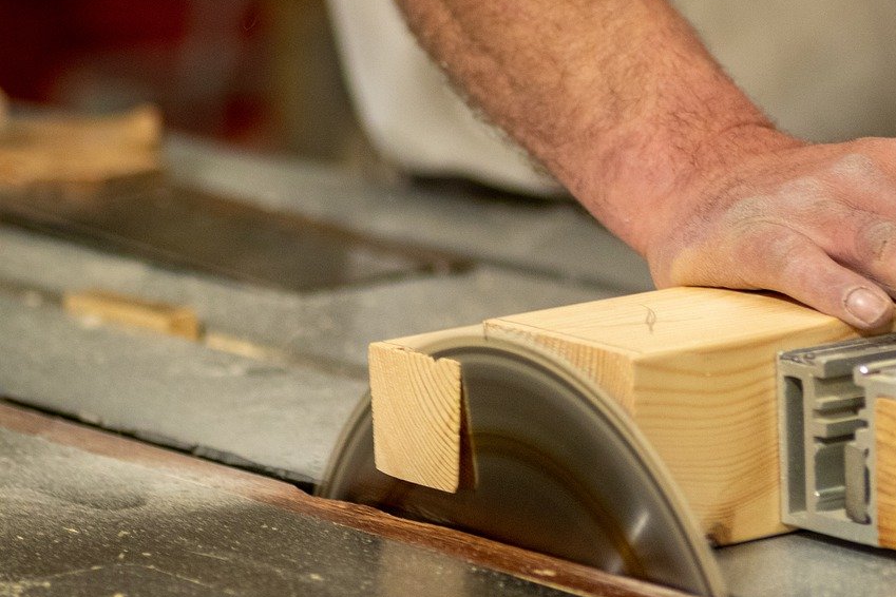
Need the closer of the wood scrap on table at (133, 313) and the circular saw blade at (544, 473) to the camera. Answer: The circular saw blade
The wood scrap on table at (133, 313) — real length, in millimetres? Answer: 67 millimetres
